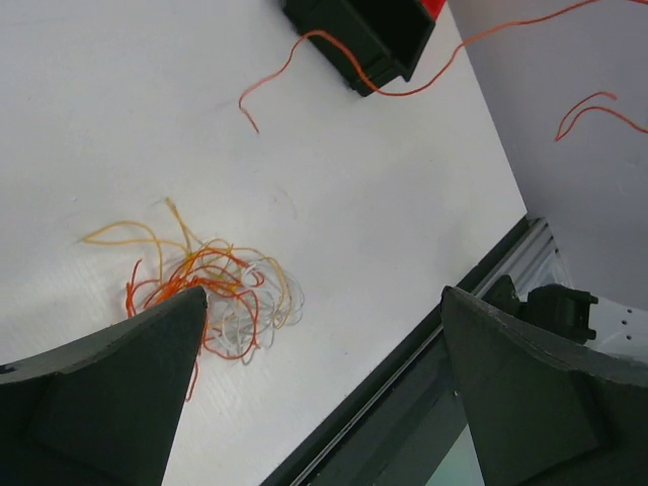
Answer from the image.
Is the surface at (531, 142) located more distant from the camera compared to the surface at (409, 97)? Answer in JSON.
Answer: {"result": true}
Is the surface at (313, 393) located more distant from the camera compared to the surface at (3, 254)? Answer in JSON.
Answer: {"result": true}
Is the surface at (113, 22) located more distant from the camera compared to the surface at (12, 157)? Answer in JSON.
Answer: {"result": true}
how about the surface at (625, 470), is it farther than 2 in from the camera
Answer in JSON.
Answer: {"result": true}
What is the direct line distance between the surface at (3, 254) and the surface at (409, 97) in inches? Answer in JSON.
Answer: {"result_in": 20.4}
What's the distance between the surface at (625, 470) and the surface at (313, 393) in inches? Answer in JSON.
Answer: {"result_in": 15.1}
